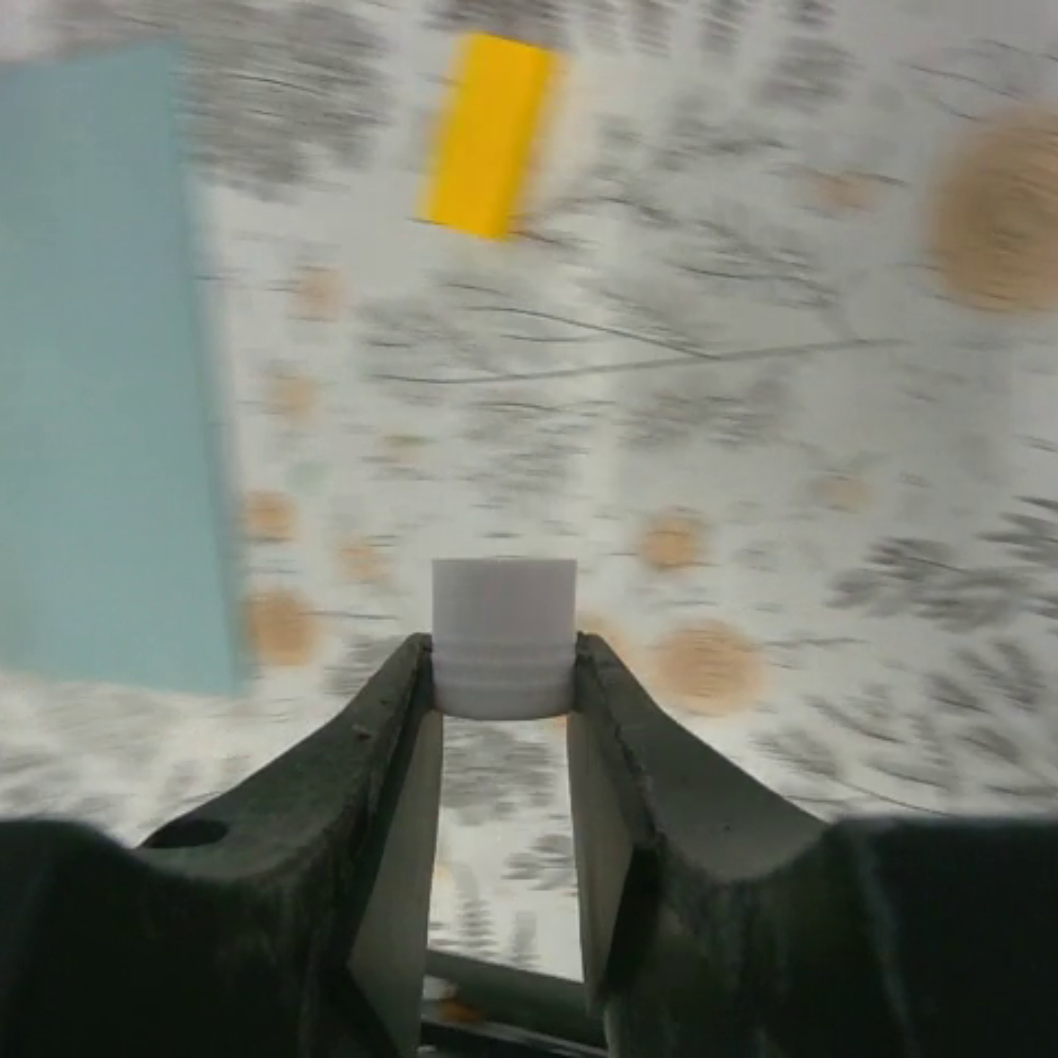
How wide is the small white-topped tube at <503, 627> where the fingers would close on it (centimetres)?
2.0 cm
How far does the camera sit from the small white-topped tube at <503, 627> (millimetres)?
129 mm
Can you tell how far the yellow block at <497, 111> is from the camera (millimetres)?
252 mm
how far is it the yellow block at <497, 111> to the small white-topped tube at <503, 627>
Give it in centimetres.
17.5 cm
